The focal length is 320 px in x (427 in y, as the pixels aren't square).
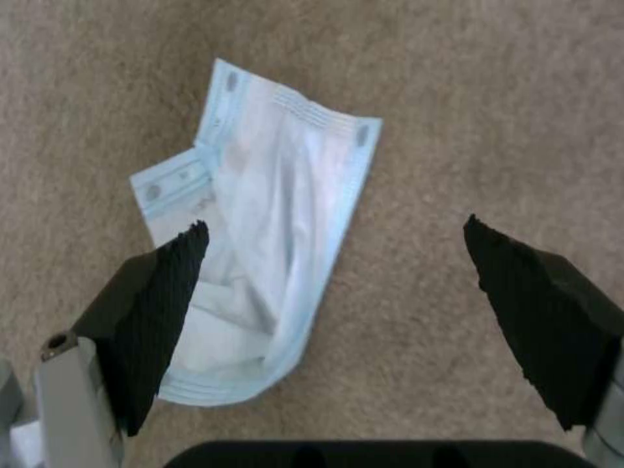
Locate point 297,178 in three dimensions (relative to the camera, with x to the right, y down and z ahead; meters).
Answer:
(-0.007, -0.020, 0.150)

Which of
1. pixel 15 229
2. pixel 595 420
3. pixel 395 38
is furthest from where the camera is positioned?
pixel 15 229

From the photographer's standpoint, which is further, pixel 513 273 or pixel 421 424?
pixel 421 424

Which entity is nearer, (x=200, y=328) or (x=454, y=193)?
(x=454, y=193)

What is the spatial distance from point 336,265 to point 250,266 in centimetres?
4.0

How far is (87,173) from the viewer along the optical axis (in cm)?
19.6

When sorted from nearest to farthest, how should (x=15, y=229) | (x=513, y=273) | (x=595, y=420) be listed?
(x=595, y=420) < (x=513, y=273) < (x=15, y=229)

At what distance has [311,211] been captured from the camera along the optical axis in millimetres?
146

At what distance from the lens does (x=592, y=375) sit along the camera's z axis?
71mm

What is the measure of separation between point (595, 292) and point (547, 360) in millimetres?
17

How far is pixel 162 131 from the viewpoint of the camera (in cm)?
18.2

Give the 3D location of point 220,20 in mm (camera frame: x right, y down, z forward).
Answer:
(-52, -90, 177)

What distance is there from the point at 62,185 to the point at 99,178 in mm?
30

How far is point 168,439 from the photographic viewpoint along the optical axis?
0.166 meters

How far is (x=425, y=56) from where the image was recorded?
0.145 m

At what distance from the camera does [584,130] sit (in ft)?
0.416

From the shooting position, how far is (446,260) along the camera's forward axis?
13.7cm

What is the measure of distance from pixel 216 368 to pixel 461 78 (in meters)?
0.152

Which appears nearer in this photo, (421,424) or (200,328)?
(421,424)

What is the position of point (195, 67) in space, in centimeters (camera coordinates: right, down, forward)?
(-6.7, -7.1, 17.9)

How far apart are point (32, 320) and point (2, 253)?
0.147 ft

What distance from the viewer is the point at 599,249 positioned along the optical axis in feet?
0.403

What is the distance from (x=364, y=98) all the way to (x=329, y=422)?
0.115m
